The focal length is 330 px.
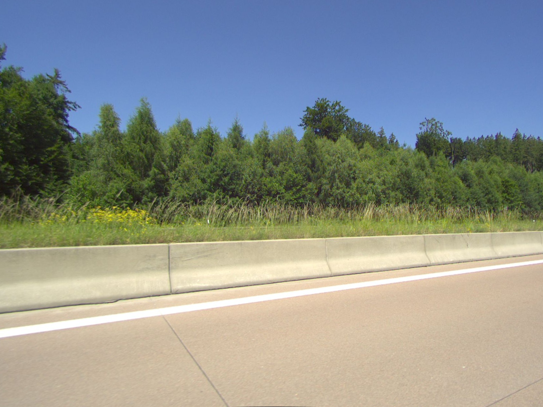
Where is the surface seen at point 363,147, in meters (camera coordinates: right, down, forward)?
(15.99, -9.34, 57.88)

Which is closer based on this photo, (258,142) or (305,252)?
(305,252)

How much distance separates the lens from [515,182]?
74.3 metres

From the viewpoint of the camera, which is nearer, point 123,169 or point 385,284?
point 385,284

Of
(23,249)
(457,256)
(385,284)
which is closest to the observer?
(23,249)

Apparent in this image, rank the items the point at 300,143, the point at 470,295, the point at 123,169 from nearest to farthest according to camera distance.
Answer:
the point at 470,295
the point at 123,169
the point at 300,143

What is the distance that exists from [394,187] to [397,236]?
5184 centimetres

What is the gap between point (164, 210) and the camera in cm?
3889

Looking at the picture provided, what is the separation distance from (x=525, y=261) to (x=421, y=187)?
4797 centimetres

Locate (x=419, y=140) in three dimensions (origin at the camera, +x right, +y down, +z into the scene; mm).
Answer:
(33938, -13969, 76285)

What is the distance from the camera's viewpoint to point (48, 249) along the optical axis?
505cm

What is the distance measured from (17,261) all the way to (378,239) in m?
7.36

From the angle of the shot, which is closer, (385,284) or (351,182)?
(385,284)

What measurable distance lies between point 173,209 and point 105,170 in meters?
8.51

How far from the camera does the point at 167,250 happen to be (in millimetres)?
5878

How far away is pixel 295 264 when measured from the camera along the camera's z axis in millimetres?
7133

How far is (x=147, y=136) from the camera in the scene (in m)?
38.5

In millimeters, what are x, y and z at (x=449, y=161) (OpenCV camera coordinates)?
(41756, -9344, 77552)

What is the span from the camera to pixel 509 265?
8911mm

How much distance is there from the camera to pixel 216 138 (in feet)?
145

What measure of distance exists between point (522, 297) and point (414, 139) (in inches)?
3109

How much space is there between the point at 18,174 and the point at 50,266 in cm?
3248

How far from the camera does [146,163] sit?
38.4 metres
